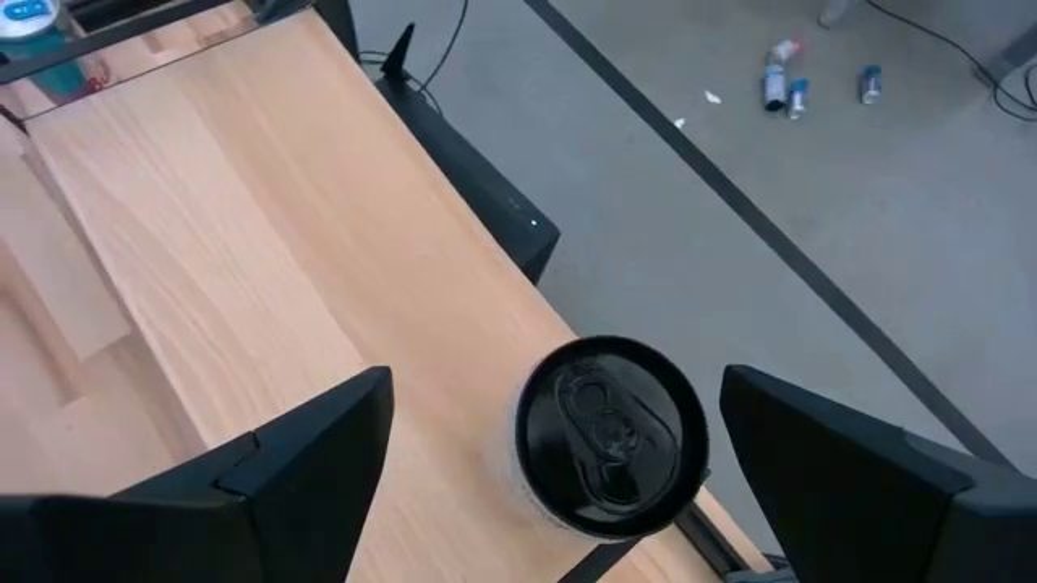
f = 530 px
Quick check: width of the black lid @ (610,423) in cm? Return JSON. Answer: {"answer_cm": 5}
Compare the can @ (872,72) with the black lid @ (610,423): which one is closer to the camera? Return JSON. Answer: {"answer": "black lid"}
